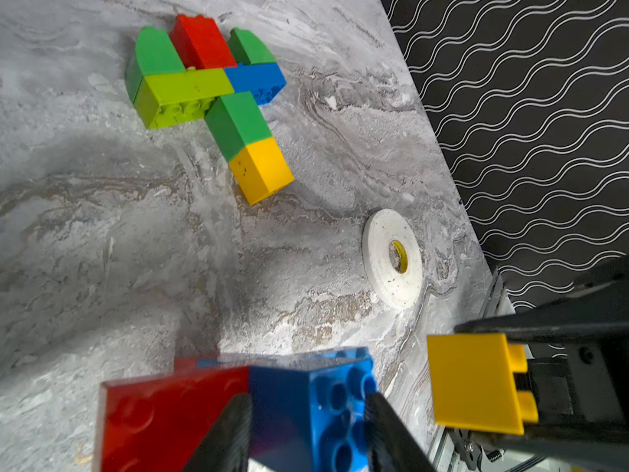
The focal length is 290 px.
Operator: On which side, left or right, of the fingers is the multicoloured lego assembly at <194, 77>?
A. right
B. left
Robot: B
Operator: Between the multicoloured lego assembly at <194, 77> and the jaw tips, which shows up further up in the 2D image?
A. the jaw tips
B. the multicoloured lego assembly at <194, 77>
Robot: B
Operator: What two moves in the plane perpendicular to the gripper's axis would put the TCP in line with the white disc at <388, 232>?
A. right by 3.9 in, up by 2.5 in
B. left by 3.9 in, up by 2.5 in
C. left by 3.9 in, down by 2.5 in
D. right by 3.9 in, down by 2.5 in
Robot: D
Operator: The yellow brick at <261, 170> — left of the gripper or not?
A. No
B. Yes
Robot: B
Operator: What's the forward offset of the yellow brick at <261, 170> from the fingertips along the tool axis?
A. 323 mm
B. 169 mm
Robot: B
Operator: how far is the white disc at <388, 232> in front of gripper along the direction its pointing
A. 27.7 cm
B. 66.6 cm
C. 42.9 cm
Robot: A
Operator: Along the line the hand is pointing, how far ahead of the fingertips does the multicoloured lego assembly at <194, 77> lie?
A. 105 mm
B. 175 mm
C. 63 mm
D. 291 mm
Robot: B
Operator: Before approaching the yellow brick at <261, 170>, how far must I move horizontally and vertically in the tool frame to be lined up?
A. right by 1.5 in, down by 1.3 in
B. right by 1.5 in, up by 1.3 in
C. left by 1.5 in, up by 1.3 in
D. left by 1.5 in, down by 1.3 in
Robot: C
